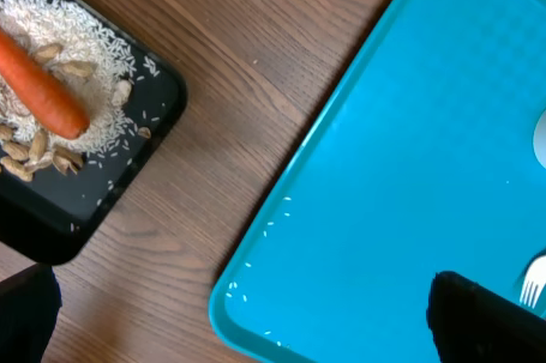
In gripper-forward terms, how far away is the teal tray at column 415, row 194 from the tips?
About 22.8 cm.
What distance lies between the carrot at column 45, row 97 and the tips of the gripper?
About 24.2 cm.
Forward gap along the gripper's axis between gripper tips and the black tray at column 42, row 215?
About 19.9 cm.
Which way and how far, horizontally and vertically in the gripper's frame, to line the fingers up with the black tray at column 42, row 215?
17.2 cm left and 12.3 cm down.
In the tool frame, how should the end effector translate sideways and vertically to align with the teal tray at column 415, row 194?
15.5 cm right and 12.1 cm down.
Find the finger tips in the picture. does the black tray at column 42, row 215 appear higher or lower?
Higher.
